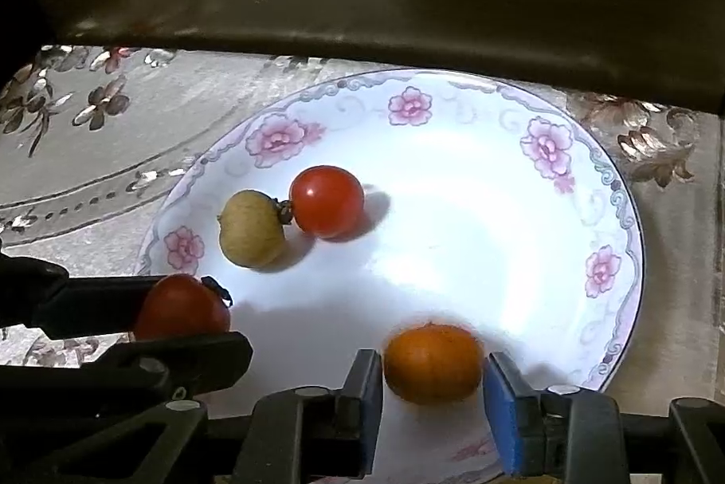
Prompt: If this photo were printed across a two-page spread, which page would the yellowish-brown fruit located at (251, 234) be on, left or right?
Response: left

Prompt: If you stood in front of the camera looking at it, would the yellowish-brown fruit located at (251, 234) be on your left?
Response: no

